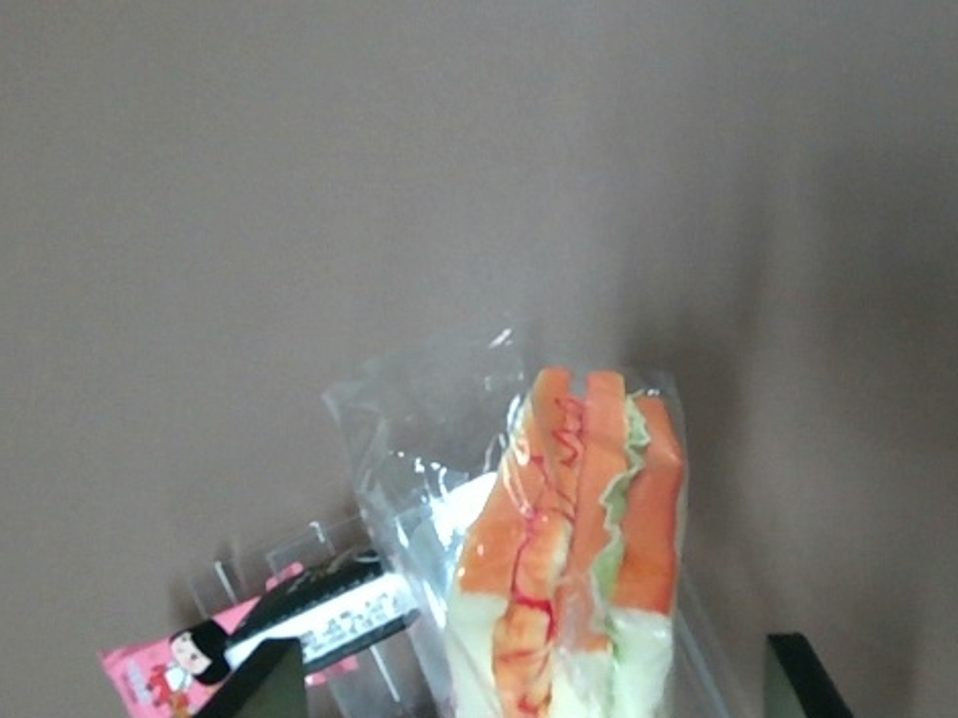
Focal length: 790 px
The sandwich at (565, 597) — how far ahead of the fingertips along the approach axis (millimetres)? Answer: ~13 millimetres
